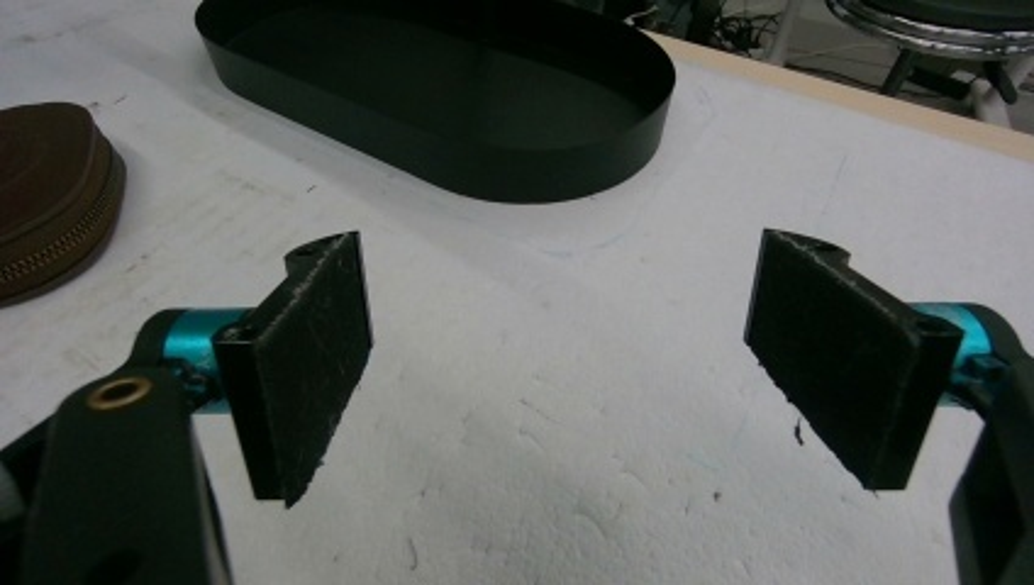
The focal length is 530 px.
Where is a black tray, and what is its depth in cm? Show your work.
Position in the image: (501, 93)
Endpoints: (254, 101), (666, 101)
Apparent size = 666 − 254 = 412 px
True size ≈ 22.5 cm
Depth = focal length × true size / apparent size = 530 × 22.5 / 412 = 28.9 cm
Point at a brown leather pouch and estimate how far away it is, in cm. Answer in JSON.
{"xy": [62, 166], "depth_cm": 21.3}
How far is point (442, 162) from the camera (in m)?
0.236
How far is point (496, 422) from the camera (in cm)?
16.7
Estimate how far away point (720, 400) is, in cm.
17.3
